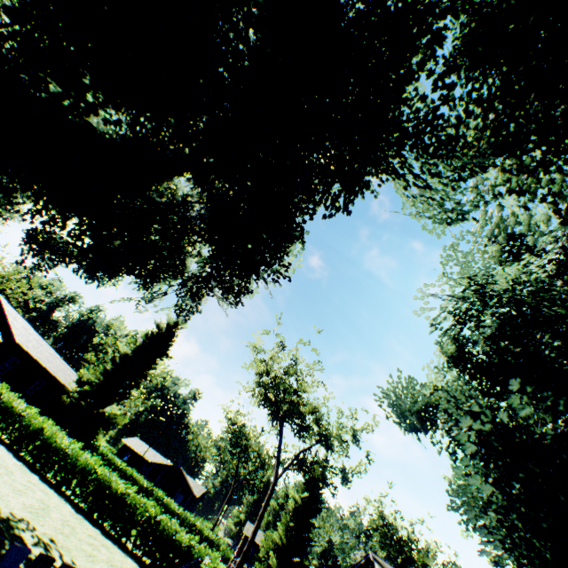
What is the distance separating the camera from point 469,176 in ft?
37.3

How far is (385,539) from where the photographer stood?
2009 inches

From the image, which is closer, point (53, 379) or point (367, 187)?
point (367, 187)

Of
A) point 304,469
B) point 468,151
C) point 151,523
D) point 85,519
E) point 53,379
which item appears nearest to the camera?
point 468,151

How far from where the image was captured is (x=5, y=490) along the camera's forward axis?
10477mm

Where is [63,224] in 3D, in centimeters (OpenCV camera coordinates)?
(-1185, -322, 1526)

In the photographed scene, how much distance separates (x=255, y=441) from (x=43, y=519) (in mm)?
55680

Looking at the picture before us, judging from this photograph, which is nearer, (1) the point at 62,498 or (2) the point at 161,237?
(1) the point at 62,498

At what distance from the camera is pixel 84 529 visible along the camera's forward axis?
1259cm

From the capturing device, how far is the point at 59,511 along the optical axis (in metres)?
12.4

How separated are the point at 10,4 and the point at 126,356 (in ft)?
122

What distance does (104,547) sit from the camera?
40.3 ft

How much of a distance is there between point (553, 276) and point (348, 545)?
78.1 m

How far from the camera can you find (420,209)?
47.5ft

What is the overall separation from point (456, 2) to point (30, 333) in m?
41.7

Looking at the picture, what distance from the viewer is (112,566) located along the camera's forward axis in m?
10.9

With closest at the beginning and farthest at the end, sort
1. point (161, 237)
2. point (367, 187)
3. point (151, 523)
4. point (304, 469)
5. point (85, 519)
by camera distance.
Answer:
point (367, 187), point (85, 519), point (151, 523), point (161, 237), point (304, 469)

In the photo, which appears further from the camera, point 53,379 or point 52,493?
point 53,379

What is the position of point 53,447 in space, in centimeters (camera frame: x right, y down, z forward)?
(-1358, 966, 1675)

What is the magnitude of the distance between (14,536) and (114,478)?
964cm

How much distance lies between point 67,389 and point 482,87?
1742 inches

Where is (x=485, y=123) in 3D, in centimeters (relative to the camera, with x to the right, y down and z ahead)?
(836, -664, 1177)

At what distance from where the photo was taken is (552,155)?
31.9ft
